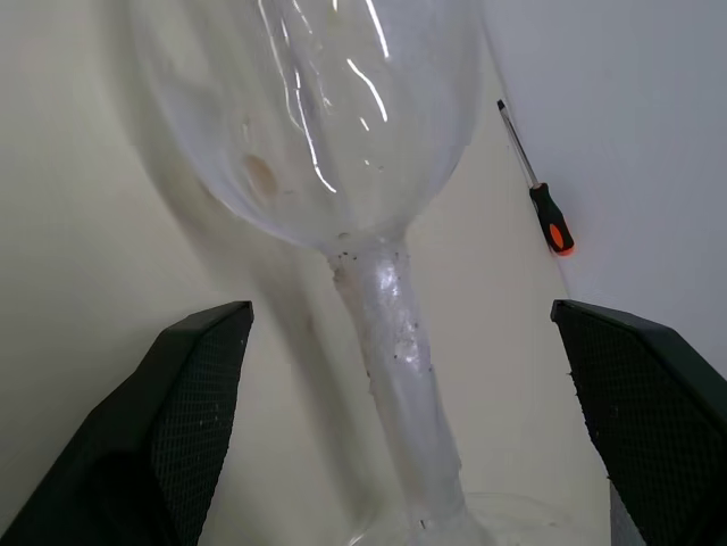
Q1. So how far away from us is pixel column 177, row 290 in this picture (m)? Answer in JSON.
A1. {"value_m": 0.096}

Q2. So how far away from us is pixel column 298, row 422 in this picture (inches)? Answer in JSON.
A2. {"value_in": 4.7}

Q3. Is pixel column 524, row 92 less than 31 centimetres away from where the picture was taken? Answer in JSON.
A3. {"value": false}

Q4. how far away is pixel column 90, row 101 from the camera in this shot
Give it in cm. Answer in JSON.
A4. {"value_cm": 8.9}

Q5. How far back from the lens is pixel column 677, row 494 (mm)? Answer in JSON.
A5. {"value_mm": 64}

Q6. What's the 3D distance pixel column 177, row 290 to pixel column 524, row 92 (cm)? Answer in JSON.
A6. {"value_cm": 49.6}

